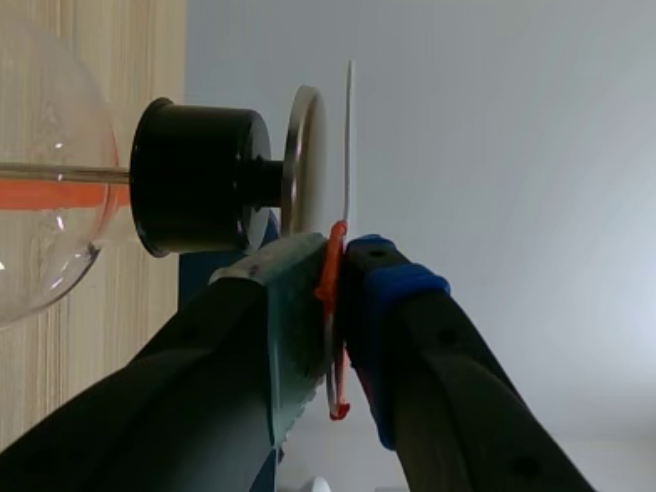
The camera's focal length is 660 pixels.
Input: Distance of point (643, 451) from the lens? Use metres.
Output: It's roughly 2.687 m from the lens.
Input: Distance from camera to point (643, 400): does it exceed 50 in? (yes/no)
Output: yes
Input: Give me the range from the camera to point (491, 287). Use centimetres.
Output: Looks like 178.9 cm.
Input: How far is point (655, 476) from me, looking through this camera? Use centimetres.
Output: Approximately 262.8 cm.
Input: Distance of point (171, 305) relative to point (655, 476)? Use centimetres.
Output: Close to 273.4 cm.
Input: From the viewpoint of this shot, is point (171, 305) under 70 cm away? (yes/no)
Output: yes
